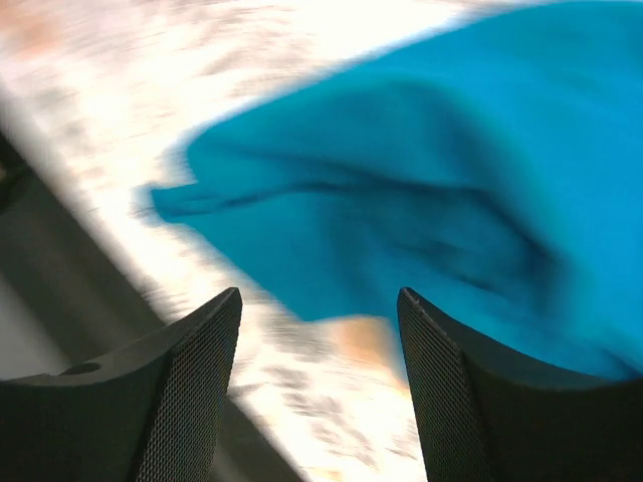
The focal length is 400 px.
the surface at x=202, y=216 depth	0.271 m
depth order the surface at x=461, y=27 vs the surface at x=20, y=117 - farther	the surface at x=20, y=117
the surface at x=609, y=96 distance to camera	0.183 m
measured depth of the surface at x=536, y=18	0.193 m
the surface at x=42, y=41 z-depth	0.281 m
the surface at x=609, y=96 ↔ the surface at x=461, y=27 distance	0.080 m
